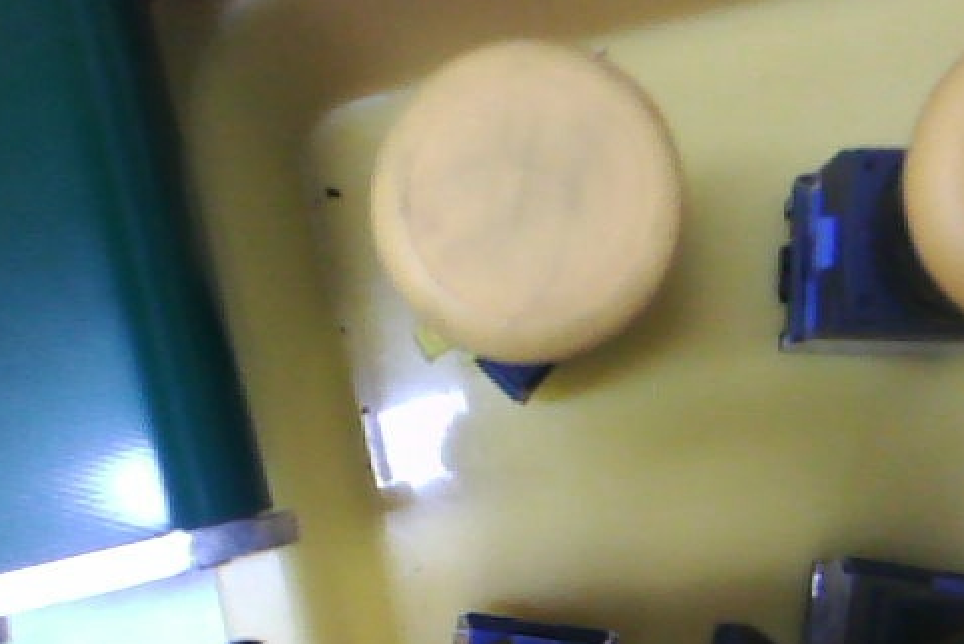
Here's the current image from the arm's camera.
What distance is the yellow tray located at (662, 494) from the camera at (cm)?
~19 cm
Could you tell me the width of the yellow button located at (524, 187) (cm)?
~4 cm
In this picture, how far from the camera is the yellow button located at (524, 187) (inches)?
~5 in
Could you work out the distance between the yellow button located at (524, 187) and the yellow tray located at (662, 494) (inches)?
~4 in
